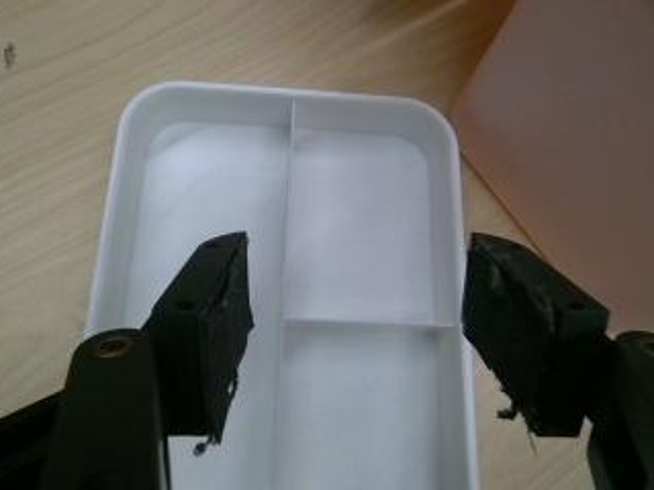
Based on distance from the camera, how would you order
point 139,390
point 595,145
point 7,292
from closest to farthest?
point 139,390 → point 595,145 → point 7,292

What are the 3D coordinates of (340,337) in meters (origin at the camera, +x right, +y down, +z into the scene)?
(0.006, 0.044, 0.210)

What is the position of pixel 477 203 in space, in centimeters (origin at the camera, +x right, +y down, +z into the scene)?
(8.0, -2.2, 23.6)

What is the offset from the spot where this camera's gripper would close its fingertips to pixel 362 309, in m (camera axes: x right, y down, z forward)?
(0.009, 0.025, 0.102)

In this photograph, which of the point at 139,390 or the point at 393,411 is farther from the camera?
the point at 393,411

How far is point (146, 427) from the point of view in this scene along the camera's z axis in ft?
0.178

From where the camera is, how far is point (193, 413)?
7.5 cm

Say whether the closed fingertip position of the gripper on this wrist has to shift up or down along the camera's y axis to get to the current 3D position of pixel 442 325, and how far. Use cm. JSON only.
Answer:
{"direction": "down", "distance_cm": 3.1}

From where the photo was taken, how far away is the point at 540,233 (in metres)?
0.218

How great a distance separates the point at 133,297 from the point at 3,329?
2.27 inches

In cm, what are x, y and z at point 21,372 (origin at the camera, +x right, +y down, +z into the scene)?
(-13.4, 5.6, 19.0)

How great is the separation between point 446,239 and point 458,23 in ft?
0.473

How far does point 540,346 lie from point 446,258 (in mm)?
141

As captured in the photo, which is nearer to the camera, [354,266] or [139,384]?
[139,384]

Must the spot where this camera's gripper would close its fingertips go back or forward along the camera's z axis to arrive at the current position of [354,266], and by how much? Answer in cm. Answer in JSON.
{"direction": "forward", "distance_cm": 10.8}

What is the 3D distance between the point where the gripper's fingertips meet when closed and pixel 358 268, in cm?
10.8

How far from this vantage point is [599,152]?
164 millimetres

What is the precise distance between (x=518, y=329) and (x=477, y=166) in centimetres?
16.8

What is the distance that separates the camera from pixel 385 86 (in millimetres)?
251

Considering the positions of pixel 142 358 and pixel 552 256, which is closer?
pixel 142 358

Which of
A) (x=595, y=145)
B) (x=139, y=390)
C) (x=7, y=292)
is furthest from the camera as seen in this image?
(x=7, y=292)

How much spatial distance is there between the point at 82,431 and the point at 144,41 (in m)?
0.243

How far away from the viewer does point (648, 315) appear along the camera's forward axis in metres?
0.184

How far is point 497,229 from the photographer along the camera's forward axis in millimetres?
233

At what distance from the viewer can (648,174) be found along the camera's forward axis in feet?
0.499

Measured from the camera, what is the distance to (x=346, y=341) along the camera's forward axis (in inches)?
8.25

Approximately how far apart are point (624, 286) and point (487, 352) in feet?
0.433
